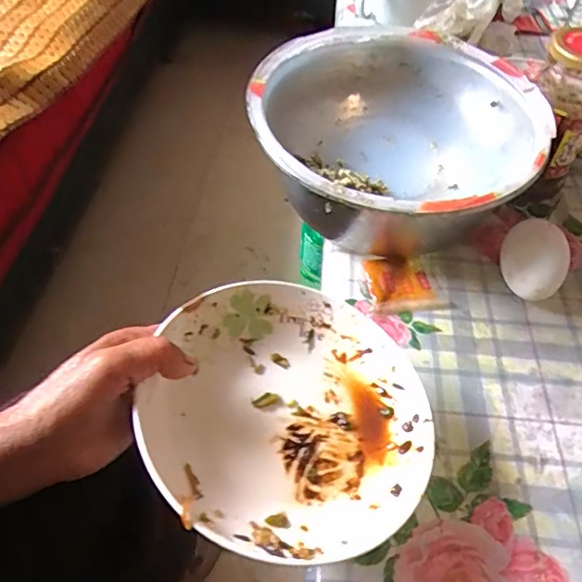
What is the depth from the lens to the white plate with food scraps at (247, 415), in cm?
32.2
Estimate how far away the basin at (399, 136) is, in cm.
48.9
